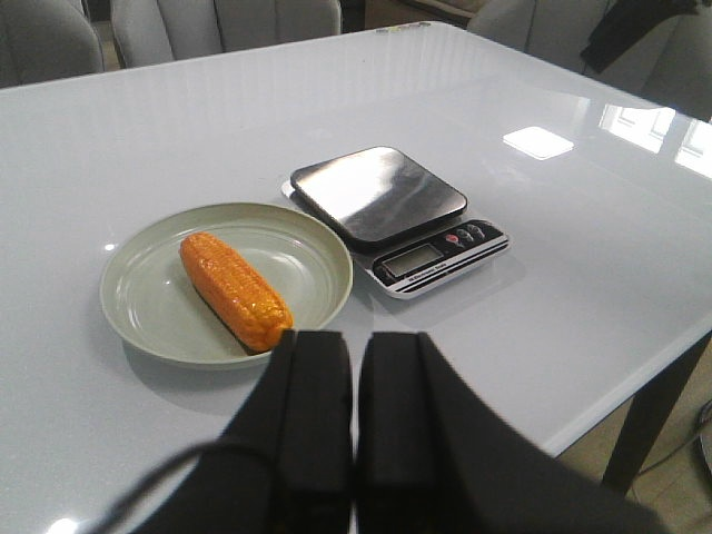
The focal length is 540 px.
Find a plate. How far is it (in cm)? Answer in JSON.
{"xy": [154, 308], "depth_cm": 43.0}
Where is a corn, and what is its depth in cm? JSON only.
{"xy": [253, 310], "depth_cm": 38.5}
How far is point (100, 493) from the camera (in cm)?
32.5
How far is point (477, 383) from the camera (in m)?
0.403
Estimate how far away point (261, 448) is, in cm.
7.6
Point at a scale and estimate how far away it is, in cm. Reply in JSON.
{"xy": [402, 223], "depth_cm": 49.4}
